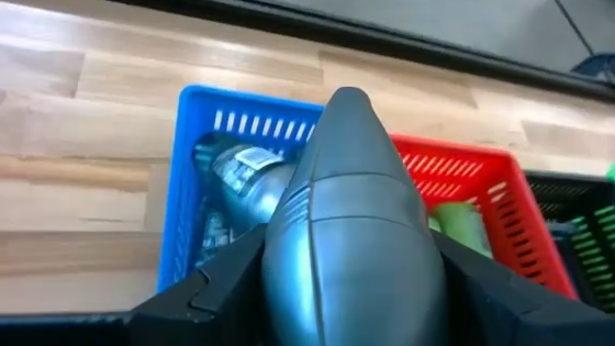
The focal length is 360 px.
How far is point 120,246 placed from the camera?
0.195m

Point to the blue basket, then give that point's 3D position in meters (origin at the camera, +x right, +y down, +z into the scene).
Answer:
(191, 186), at (-0.063, 0.007, 0.195)

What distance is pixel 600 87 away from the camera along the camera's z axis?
1.827ft

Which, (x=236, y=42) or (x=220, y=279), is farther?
(x=236, y=42)

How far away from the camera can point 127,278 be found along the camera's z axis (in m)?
0.190

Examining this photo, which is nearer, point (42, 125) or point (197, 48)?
point (42, 125)

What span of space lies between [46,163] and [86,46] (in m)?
0.094

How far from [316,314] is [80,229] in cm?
17.6

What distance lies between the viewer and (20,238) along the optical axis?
17.7cm

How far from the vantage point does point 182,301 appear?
61mm

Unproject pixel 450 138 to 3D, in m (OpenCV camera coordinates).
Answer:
(0.158, -0.038, 0.392)

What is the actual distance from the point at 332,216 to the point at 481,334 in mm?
37

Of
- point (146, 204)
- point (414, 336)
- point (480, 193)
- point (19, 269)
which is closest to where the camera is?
point (414, 336)

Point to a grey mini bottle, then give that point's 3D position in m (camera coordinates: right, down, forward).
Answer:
(353, 230), at (0.009, 0.012, 0.074)

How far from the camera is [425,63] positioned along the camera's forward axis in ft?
1.422

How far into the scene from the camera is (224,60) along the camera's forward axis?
0.296 m

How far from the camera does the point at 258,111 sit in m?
0.209

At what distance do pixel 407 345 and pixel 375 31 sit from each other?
37.9cm

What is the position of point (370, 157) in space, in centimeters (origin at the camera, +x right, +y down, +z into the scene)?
(1.6, -0.4, 8.8)
